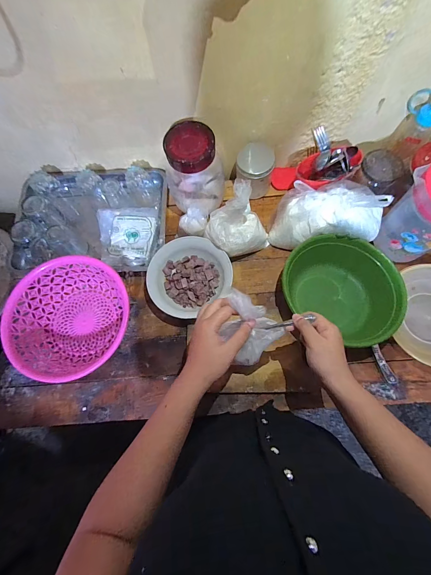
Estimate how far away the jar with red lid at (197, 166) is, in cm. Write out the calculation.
Endpoints: (194, 119), (206, 214)
Physical size: about 21.5 cm
Size in pixels = sqrt((206 - 194)^2 + (214 - 119)^2) = 96 px
Focal length: about 280 px
Depth = focal length * physical size / size in pixels = 280 * 21.5 / 96 = 62.7 cm
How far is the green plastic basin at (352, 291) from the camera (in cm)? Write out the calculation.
Endpoints: (282, 291), (406, 291)
Physical size: about 26.7 cm
Size in pixels = 406 - 282 = 124 px
Depth = focal length * physical size / size in pixels = 280 * 26.7 / 124 = 60.3 cm
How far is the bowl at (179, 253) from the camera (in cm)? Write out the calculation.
Endpoints: (145, 278), (233, 278)
Physical size: about 20.0 cm
Size in pixels = 233 - 145 = 88 px
Depth = focal length * physical size / size in pixels = 280 * 20.0 / 88 = 63.6 cm
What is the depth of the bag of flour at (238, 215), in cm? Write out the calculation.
Endpoints: (236, 179), (259, 250)
Physical size: about 16.2 cm
Size in pixels = sqrt((259 - 236)^2 + (250 - 179)^2) = 75 px
Depth = focal length * physical size / size in pixels = 280 * 16.2 / 75 = 60.5 cm
